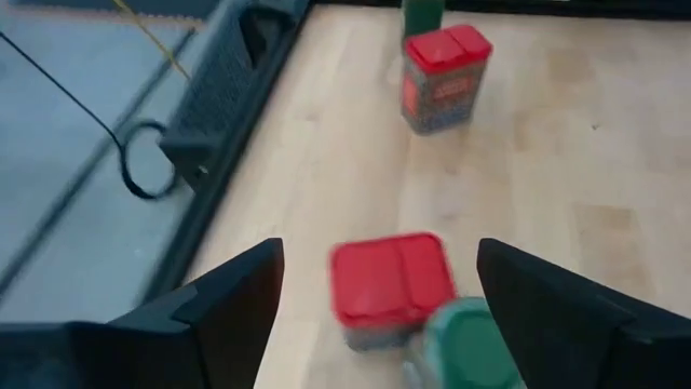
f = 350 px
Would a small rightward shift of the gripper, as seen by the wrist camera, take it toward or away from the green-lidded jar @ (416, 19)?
toward
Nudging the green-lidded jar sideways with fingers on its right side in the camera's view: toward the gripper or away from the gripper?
toward the gripper
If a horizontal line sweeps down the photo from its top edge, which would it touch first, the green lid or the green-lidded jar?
the green-lidded jar
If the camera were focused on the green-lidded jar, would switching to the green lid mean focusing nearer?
yes
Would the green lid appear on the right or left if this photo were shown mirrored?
left
